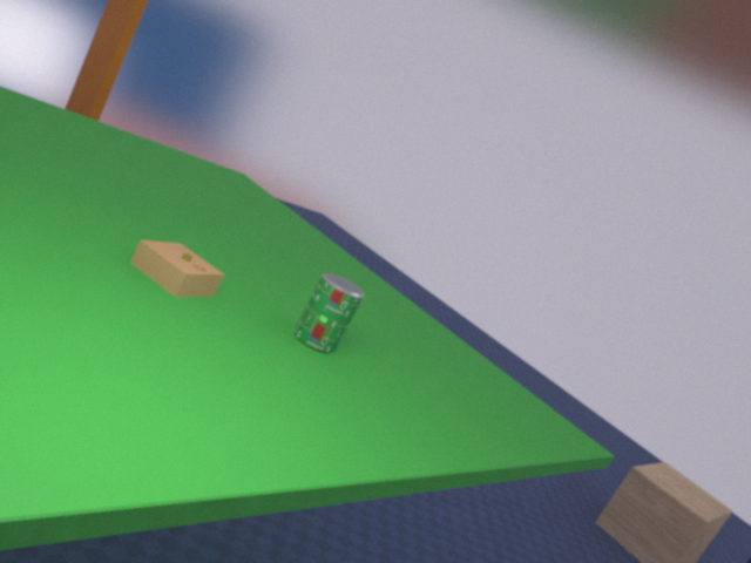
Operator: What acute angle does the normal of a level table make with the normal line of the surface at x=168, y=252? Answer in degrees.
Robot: 1°
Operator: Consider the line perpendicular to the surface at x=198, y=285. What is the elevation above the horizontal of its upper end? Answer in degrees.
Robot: 0°
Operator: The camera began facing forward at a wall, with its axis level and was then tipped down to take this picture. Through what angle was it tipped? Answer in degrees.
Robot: 12°
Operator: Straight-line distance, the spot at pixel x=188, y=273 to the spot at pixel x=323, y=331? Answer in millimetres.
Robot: 220mm
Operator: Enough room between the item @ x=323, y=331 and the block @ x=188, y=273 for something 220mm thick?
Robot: no
